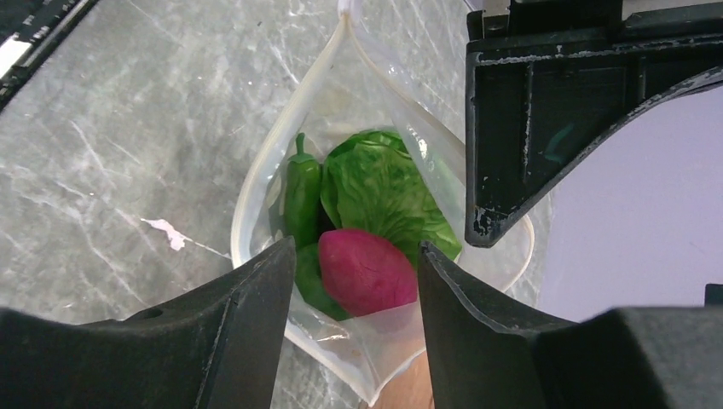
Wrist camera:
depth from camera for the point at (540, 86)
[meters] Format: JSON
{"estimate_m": 0.142}
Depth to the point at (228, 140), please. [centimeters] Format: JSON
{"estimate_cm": 32.1}
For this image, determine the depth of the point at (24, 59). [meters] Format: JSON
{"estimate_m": 0.239}
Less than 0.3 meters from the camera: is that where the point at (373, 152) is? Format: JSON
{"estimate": true}
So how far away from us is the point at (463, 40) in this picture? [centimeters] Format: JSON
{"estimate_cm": 56.9}
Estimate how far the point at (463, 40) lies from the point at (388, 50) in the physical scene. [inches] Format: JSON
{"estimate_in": 7.0}
